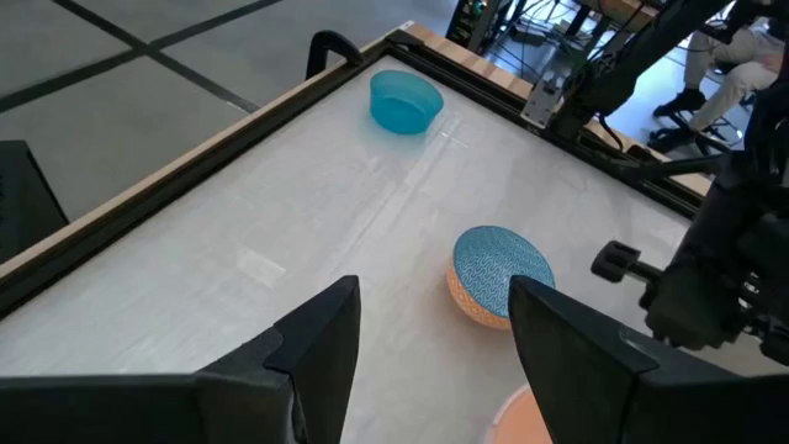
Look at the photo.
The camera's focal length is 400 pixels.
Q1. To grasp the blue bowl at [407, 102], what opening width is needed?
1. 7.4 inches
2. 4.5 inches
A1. 2

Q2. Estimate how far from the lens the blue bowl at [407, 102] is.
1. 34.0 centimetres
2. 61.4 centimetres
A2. 2

